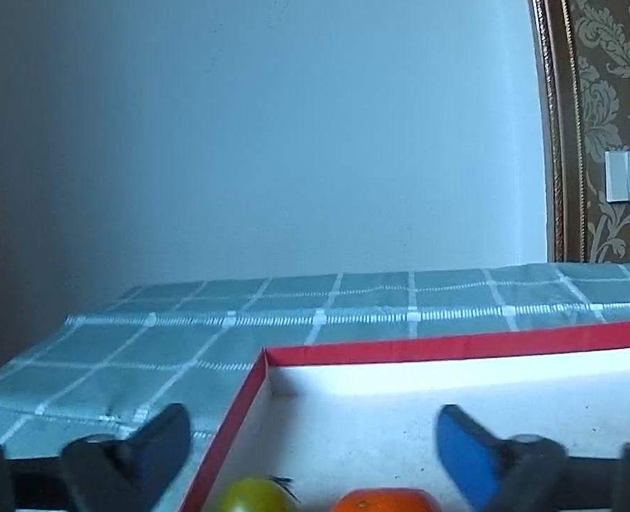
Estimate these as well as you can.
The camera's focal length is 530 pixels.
Need depth of the spot at pixel (210, 508) from the camera. -> 20.7 centimetres
Any idea how far the spot at pixel (453, 165) is from the spot at pixel (617, 194)? -> 30.9 centimetres
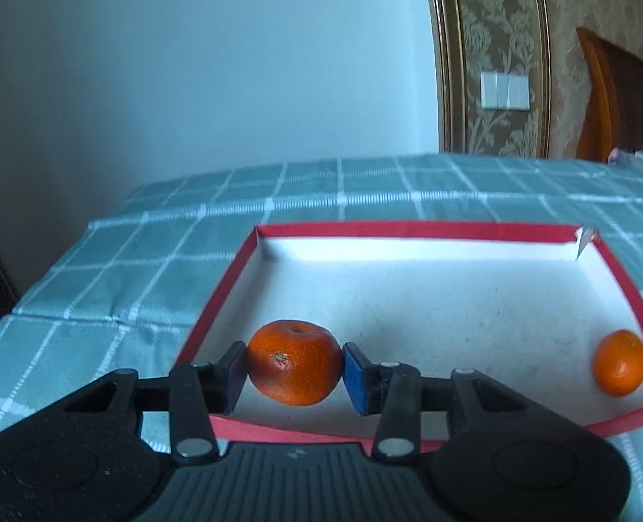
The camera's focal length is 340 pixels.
Need depth of the spot at pixel (263, 449) from the camera. -> 5.9 centimetres
Any idea how far the spot at pixel (128, 238) is from the spot at pixel (424, 61)? -> 71.1 centimetres
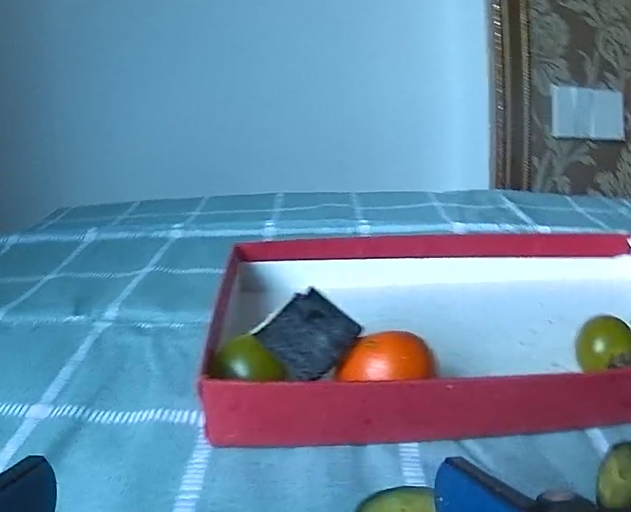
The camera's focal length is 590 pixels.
Need depth of the spot at pixel (63, 354) from the camera. -> 32.5 centimetres
Any idea how far the spot at pixel (63, 354) is from the spot at pixel (457, 415)? -> 22.7 centimetres
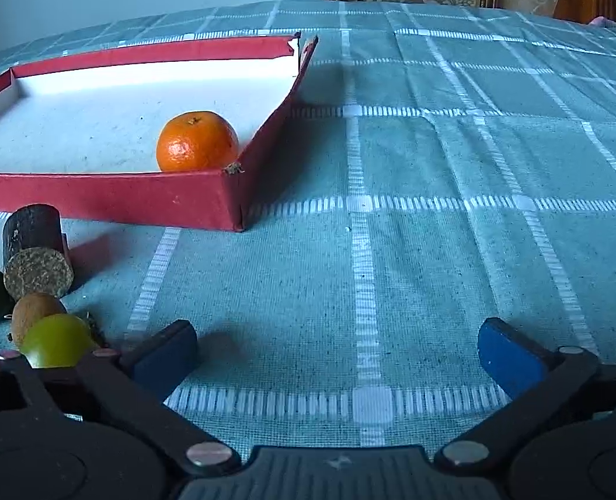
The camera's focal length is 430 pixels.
Need depth of the spot at pixel (156, 82) from the camera. -> 33.8 centimetres
Any idea how far the spot at pixel (164, 284) is from the spot at pixel (218, 416)? -> 6.9 centimetres
